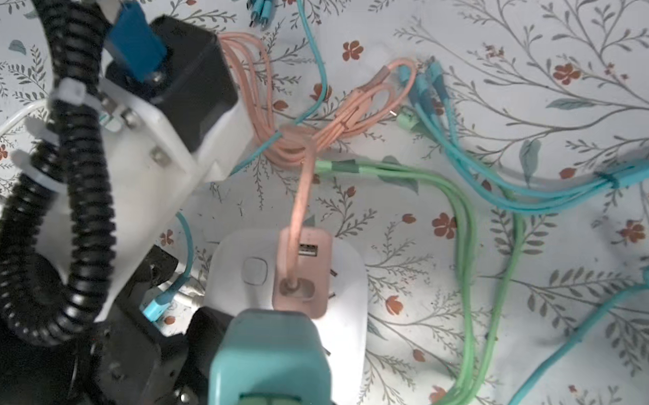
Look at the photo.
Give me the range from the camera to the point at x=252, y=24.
28 cm
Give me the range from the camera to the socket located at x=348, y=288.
20 cm
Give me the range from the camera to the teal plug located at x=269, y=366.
7 cm
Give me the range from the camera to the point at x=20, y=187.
9 cm
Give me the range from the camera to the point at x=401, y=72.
27 cm
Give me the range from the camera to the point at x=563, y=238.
24 cm
